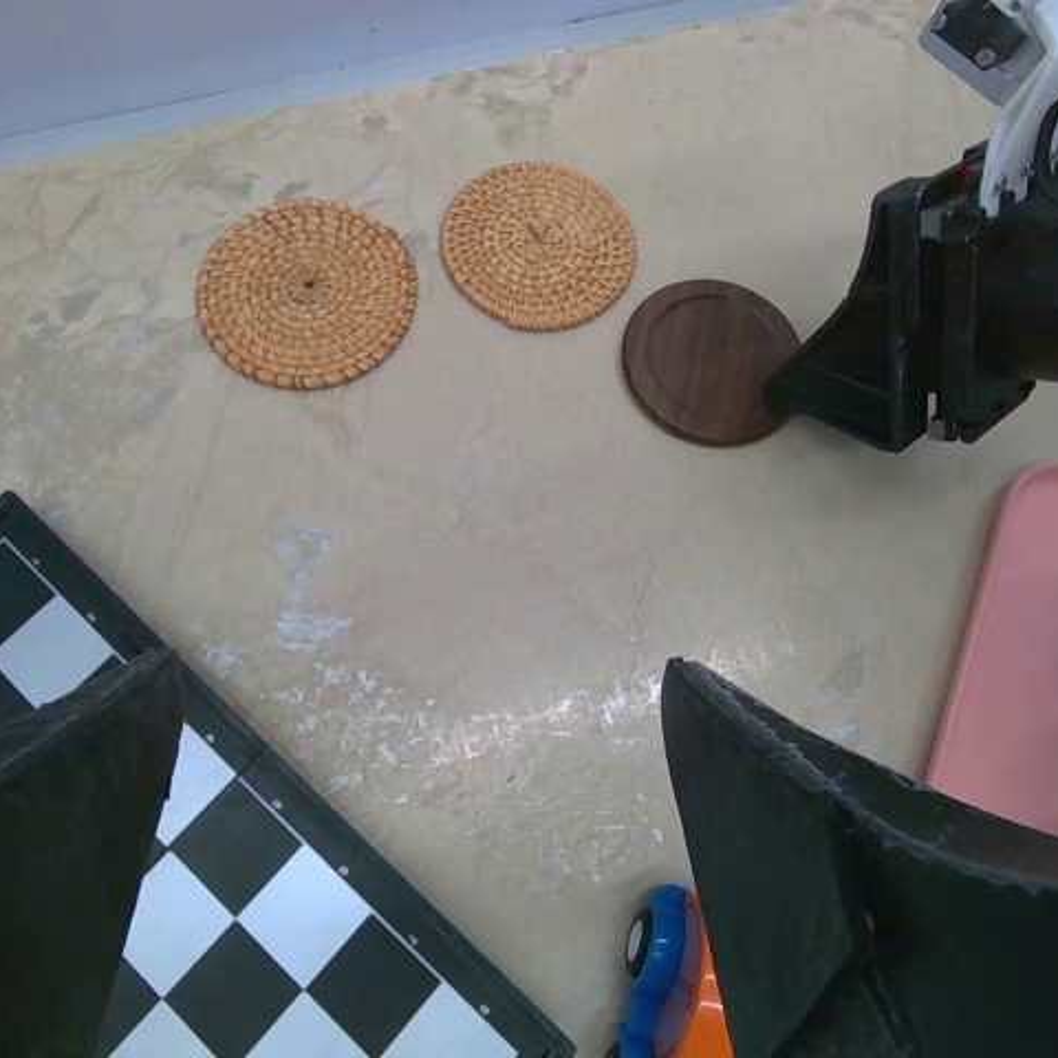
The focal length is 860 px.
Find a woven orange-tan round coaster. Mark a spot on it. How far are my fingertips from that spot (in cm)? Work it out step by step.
Where the fingertips would meet: pixel (420, 678), depth ≈ 14.8 cm
Woven orange-tan round coaster: pixel (309, 287), depth ≈ 42.0 cm
Ahead = object depth - fingertip depth = 42.0 - 14.8 = 27.2 cm
Right of the fingertips ≈ -6.9 cm
Down from the fingertips ≈ -14.6 cm
Straight-line distance = √(ahead² + right² + down²) = √(27.2² + (-6.9)² + (-14.6)²) = 31.6 cm
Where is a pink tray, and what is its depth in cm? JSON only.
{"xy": [1034, 748], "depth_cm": 36.3}
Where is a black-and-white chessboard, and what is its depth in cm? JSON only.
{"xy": [281, 942], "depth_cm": 31.1}
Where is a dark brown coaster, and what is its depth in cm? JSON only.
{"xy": [702, 351], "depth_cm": 41.6}
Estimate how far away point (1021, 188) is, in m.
0.29
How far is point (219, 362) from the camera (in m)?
0.41
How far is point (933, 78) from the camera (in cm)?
48.7
